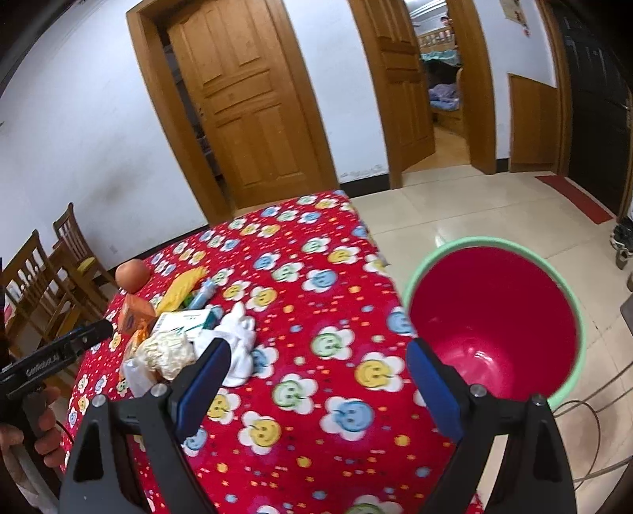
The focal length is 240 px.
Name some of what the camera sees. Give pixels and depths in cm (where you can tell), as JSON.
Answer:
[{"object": "dark door", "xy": [594, 119]}, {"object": "red mat", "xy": [574, 198]}, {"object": "red flowered cloth", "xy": [317, 277], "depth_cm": 28.7}]

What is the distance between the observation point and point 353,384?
18.1cm

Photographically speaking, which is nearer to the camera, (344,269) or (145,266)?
(344,269)

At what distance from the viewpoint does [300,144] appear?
1.52m

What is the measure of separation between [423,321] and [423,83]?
2.27m

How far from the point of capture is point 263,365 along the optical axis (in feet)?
0.71

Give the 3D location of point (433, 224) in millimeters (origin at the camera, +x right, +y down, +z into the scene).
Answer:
(640, -276, 1204)

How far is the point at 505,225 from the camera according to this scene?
1043 mm

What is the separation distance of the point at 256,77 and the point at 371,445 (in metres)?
1.85

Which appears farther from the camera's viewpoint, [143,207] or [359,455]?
[143,207]

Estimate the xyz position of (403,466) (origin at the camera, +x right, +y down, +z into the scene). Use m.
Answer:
(0.059, 0.132, 0.121)

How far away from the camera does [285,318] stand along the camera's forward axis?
0.826ft

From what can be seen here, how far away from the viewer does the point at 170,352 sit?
7.35 inches

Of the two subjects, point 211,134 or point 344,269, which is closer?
point 344,269

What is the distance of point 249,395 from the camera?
194mm

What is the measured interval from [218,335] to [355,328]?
0.13m

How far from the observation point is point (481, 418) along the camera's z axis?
0.05m

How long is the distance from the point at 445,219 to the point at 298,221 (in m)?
1.13
